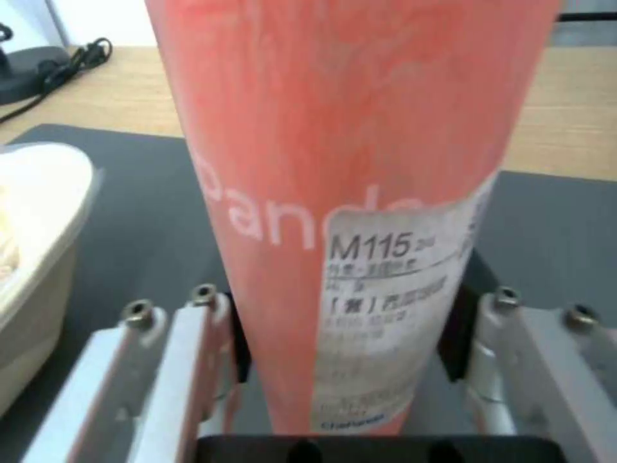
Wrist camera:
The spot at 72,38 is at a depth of 66 centimetres.
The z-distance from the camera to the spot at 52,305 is 17 centimetres.
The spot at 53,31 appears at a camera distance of 65 centimetres.
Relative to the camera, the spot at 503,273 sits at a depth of 20 centimetres.
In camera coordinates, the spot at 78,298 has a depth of 22 centimetres.
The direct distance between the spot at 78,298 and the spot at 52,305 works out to 5 centimetres.
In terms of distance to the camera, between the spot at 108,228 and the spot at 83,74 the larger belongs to the spot at 83,74.
